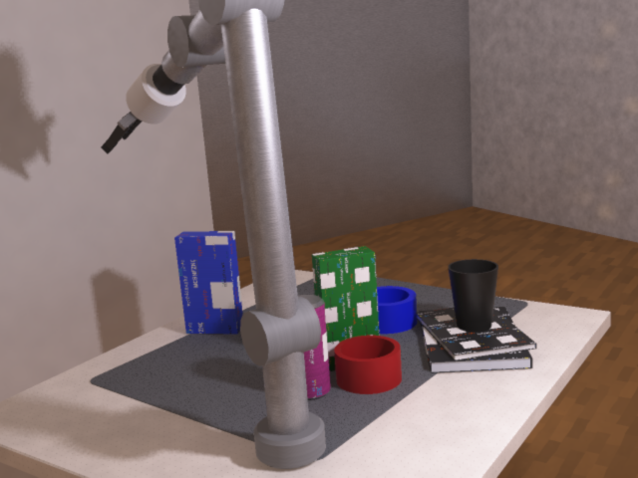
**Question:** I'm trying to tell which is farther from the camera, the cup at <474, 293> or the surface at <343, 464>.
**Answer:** The cup at <474, 293>.

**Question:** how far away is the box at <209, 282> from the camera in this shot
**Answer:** Roughly 1.270 m.

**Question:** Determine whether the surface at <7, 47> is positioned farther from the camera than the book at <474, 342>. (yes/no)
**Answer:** Yes.

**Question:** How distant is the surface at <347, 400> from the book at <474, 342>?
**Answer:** Roughly 0.219 m.

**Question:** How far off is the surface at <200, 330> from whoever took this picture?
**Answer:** Roughly 1.297 m.

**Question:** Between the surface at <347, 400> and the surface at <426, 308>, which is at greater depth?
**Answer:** The surface at <426, 308>.

